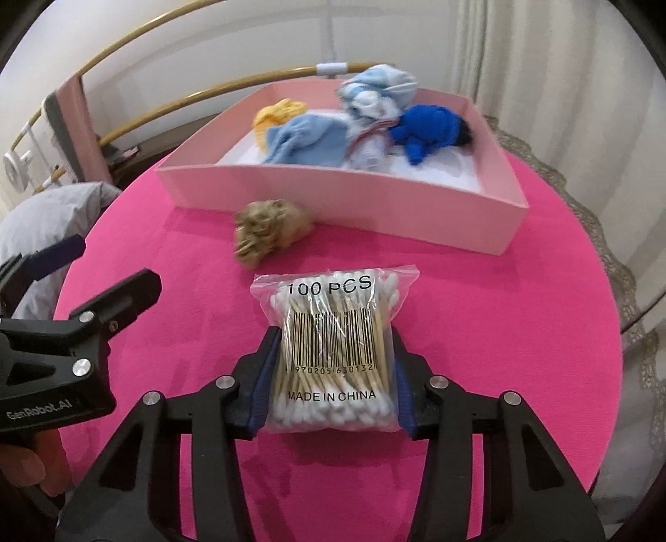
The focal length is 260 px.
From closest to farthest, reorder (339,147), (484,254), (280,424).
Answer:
1. (280,424)
2. (484,254)
3. (339,147)

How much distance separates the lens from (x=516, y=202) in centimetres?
13.0

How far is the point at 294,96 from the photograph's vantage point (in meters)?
0.32

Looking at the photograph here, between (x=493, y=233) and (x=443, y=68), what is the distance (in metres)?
1.66

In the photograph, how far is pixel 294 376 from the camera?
0.09 m

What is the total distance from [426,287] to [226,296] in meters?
0.12

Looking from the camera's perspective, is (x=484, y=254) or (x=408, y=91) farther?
(x=408, y=91)

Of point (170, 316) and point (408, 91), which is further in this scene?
point (408, 91)

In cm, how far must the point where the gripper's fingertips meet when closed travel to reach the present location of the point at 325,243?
6.9

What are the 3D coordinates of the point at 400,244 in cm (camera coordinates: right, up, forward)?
(4.7, 1.6, 16.8)

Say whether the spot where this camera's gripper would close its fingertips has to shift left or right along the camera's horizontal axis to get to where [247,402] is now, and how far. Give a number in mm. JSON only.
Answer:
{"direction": "left", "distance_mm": 27}

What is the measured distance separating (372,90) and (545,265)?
0.753 ft

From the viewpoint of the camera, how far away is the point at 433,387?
0.232 ft

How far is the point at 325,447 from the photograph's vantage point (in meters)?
0.10

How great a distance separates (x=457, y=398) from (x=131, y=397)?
0.18m

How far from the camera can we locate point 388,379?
0.09m

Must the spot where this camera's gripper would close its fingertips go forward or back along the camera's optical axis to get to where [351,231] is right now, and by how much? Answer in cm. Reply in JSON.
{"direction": "forward", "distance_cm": 4.8}

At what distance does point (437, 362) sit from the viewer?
122mm

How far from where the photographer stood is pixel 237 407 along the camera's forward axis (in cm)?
6.6

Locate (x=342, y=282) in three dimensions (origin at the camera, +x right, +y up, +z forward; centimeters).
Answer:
(0.5, -0.6, 11.5)

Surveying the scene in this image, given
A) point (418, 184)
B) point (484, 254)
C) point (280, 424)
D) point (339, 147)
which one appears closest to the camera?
point (280, 424)

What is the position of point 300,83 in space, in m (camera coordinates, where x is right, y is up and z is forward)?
(-0.044, 0.269, 0.301)

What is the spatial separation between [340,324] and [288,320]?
0.02 m

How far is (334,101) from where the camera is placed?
12.31 inches

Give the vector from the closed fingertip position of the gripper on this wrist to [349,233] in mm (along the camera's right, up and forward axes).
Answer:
(11, 61, 47)

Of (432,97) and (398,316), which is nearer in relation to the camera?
(398,316)

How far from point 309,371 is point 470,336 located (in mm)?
93
